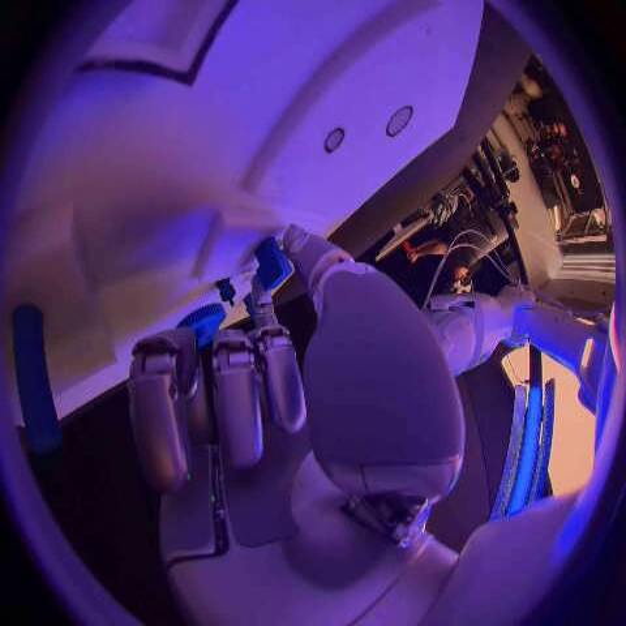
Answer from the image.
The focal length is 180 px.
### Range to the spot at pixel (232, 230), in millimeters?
89 mm

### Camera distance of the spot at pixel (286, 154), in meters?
0.07 m

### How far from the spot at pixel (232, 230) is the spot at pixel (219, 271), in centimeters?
4 cm

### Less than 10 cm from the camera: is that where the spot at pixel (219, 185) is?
yes

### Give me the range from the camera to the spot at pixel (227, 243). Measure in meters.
0.10 m

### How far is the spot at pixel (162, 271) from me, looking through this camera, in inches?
3 in

